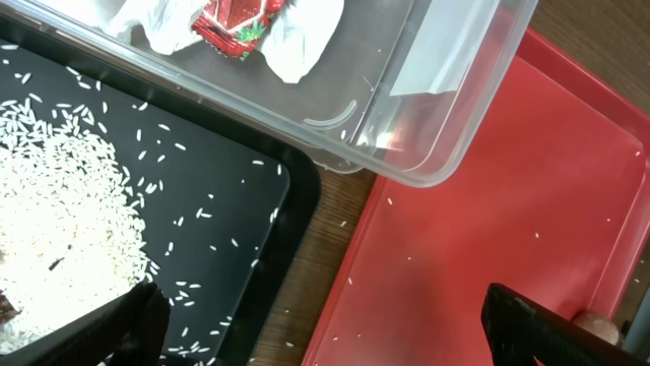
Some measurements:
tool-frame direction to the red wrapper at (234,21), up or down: Up.
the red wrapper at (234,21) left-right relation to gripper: Left.
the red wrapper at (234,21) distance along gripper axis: 13 centimetres.
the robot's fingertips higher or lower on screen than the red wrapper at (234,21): Lower.
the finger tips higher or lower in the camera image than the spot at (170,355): Higher.
